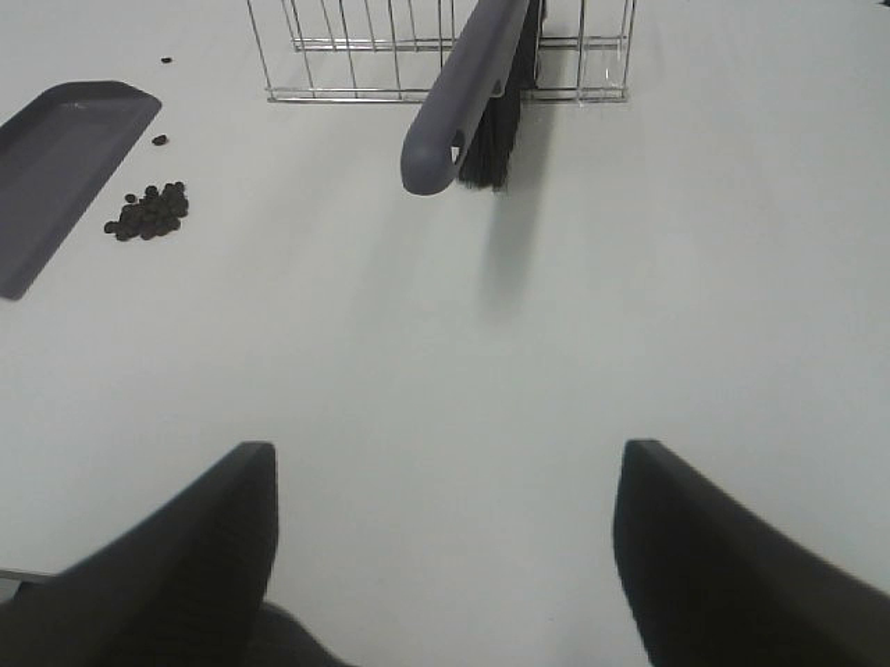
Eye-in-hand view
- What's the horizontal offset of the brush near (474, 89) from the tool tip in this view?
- 2.1 cm to the right
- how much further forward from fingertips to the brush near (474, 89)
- 28.0 cm
